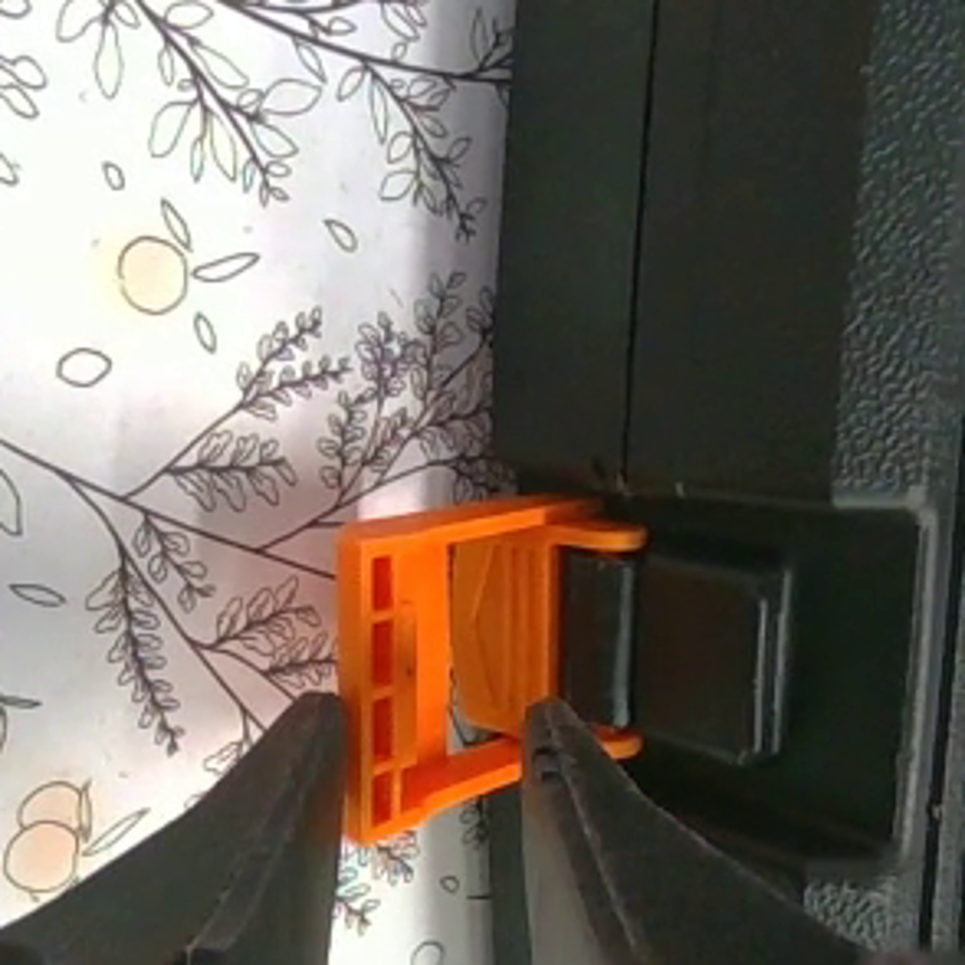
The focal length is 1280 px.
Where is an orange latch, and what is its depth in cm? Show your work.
Location: (441, 625)
Endpoints: (492, 503), (492, 789)
Size in the image = 789 - 503 = 286 px
Actual size ≈ 3.5 cm
Distance = focal length · actual size / size in the image = 1280 · 3.5 / 286 = 15.7 cm
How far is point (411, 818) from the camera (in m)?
0.147
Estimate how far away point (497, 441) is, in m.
0.179
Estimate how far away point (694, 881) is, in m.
0.091
